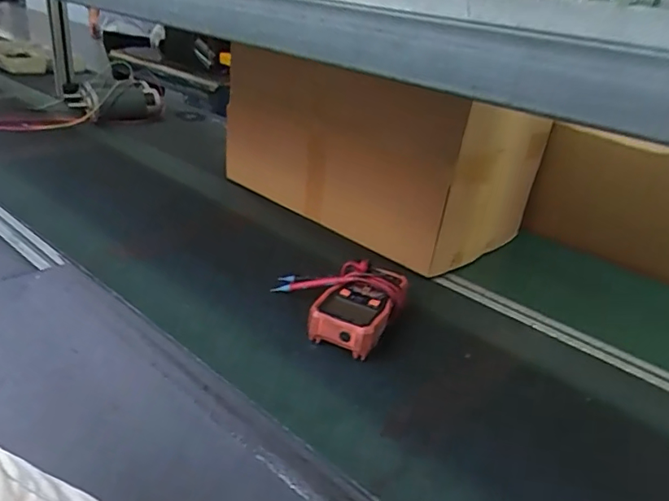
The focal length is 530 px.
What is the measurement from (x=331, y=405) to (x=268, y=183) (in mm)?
628

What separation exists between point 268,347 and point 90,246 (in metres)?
0.38

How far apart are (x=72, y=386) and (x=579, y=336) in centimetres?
66.6

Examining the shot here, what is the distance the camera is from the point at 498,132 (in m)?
0.78

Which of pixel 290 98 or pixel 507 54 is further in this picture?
pixel 290 98

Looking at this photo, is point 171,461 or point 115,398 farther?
point 115,398

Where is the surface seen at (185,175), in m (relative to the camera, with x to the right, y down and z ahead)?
(-0.350, -0.176, 1.241)

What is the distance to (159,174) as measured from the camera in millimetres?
1230

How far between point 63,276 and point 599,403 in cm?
74.1

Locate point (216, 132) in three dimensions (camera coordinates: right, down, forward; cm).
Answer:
(-34.8, -34.8, 156.6)

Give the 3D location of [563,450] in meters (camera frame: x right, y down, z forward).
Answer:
(0.247, 0.216, 0.570)

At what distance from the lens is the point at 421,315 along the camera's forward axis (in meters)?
0.77

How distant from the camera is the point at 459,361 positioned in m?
0.70

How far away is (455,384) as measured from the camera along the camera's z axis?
2.167 ft

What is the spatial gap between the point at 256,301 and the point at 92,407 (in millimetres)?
279

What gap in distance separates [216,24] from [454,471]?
468 millimetres

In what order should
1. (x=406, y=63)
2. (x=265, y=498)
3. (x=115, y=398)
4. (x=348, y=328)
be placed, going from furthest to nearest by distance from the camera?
1. (x=348, y=328)
2. (x=115, y=398)
3. (x=265, y=498)
4. (x=406, y=63)

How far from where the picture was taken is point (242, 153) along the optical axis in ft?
3.63

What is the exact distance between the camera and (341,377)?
25.15 inches

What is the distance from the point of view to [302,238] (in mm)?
994

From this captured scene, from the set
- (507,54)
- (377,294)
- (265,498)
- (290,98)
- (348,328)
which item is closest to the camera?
(507,54)

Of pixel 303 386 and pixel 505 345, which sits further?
pixel 505 345

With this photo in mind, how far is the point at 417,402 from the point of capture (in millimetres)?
619
